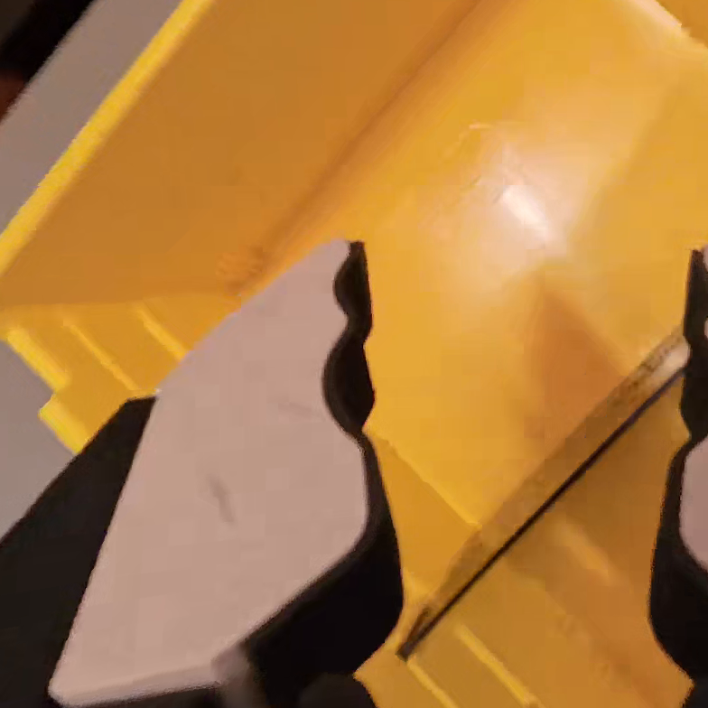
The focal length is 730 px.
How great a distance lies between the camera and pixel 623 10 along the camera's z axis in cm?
22.9

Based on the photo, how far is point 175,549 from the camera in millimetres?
79

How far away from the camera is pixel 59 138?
1.047 ft

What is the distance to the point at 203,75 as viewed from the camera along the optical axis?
195mm

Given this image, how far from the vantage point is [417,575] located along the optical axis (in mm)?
231

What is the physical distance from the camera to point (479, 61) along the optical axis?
25.0 centimetres

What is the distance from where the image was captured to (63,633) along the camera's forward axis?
7.4cm

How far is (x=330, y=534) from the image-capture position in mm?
77
